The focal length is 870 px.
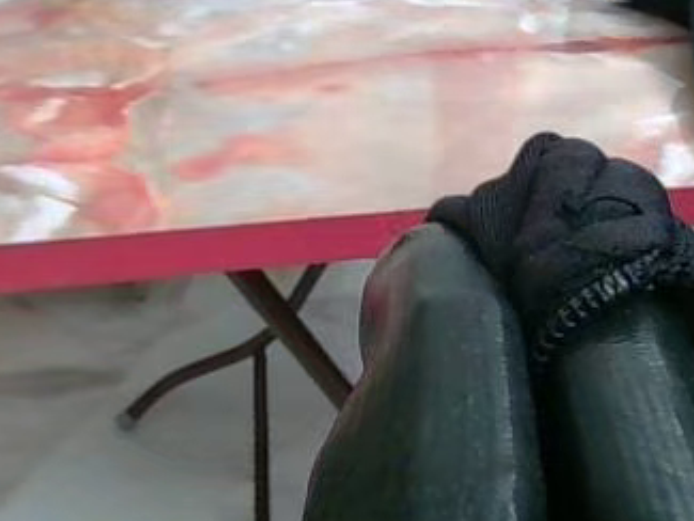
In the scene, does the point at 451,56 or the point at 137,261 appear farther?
the point at 451,56

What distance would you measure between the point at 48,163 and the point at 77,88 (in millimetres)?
67

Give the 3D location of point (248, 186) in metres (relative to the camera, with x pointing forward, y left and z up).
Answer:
(0.293, 0.032, 0.025)

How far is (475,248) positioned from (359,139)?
0.768ft

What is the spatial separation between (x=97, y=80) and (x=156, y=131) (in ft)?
0.202

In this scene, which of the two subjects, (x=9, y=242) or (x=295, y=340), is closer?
(x=9, y=242)

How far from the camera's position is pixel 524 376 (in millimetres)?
64

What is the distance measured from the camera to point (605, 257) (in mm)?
74

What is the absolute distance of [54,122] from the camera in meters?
0.338

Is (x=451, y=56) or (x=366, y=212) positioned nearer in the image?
(x=366, y=212)

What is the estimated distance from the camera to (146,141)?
322mm

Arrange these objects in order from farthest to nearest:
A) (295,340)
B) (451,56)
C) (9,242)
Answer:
(295,340) → (451,56) → (9,242)

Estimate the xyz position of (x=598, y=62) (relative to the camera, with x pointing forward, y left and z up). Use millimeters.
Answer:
(375, -114, 89)

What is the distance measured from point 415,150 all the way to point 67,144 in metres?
0.126

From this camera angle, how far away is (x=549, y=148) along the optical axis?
0.101 metres

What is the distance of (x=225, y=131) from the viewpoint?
327 millimetres

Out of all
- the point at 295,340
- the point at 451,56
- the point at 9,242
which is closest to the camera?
the point at 9,242

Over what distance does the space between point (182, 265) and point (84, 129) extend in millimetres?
89

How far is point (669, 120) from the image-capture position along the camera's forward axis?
32.6 centimetres

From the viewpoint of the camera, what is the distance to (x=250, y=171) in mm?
301

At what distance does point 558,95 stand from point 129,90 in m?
0.177

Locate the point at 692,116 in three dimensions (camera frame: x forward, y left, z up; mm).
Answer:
(327, -138, 57)

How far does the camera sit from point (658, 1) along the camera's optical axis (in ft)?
1.365
